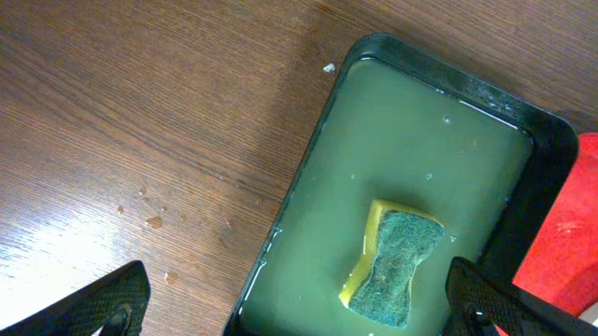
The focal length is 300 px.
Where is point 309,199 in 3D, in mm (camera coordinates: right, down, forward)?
(8, 26, 259)

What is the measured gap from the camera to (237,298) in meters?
0.267

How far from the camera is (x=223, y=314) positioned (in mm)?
268

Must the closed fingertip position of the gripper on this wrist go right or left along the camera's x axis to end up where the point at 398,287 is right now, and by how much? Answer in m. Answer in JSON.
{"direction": "right", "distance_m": 0.079}

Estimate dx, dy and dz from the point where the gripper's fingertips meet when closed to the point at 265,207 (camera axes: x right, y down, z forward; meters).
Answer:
(-0.029, 0.000, 0.167)

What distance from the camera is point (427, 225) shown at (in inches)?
9.41

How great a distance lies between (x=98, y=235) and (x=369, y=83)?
0.265 m

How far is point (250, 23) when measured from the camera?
0.251m

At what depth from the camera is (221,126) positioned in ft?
0.839

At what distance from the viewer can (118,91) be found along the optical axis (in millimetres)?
252

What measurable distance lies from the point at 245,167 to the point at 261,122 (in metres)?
0.040

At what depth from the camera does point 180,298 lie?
0.266 m

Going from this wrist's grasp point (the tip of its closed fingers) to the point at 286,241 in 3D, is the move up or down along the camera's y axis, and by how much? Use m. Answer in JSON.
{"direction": "down", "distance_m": 0.029}

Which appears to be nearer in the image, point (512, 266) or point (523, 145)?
point (512, 266)

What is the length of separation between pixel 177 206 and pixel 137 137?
6.7cm

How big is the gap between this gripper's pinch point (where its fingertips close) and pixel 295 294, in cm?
18.6

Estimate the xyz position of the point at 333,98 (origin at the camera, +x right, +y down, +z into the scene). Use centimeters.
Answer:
(2.7, -5.8, 25.1)

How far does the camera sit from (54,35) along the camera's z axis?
24.8cm

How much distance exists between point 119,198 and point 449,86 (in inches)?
11.47

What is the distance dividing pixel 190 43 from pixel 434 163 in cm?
22.9

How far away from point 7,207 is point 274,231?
0.229m

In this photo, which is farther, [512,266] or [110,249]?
[110,249]

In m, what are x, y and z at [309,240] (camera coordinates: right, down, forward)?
(0.008, 0.062, 0.262)

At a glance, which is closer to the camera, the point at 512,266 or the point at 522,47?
the point at 512,266

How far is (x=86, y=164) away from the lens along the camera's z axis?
25.5cm
